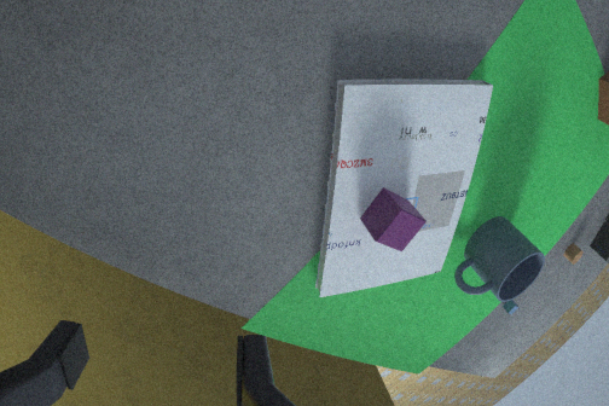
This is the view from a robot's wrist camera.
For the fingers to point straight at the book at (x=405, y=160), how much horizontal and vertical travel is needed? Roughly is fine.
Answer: Right by 18 cm / up by 3 cm.
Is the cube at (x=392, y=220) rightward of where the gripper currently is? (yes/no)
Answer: Yes.
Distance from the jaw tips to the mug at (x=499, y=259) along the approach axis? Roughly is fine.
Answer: 22 cm.
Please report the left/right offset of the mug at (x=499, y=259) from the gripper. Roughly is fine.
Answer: Right by 32 cm.
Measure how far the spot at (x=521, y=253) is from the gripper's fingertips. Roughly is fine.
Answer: 41 cm.
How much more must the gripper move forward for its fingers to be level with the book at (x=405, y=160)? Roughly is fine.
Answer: 21 cm.
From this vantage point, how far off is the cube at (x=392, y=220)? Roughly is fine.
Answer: 31 cm.
